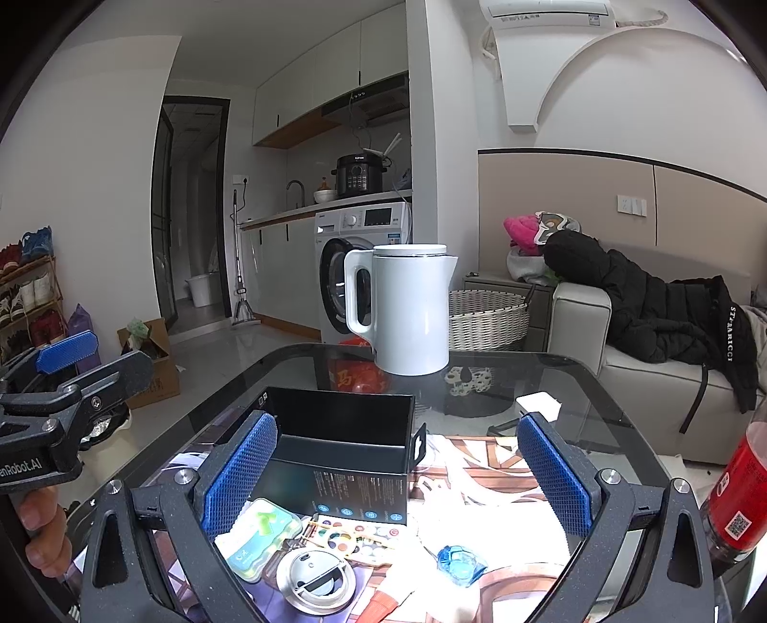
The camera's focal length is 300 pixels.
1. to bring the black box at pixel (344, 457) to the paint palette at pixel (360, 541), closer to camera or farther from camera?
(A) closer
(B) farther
A
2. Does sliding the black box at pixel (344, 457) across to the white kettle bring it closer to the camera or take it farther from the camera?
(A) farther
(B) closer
A
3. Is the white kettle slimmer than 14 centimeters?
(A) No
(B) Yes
A
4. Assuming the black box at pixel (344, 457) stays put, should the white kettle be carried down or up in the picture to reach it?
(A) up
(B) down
B
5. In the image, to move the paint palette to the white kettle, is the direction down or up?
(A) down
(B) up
B
